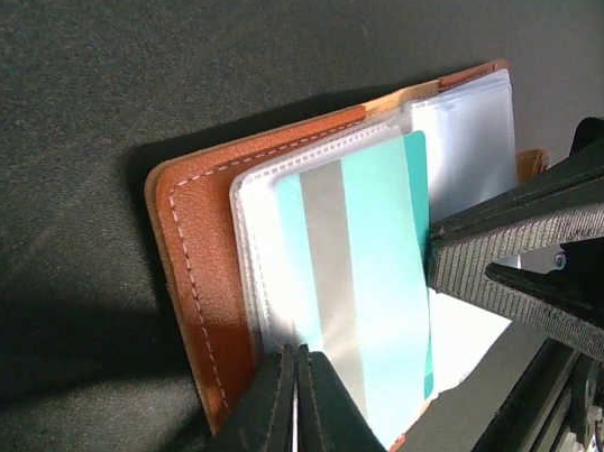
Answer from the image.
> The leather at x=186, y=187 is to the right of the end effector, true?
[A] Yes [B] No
B
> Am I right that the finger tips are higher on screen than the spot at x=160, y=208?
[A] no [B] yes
A
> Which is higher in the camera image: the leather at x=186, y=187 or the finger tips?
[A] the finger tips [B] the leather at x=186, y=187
B
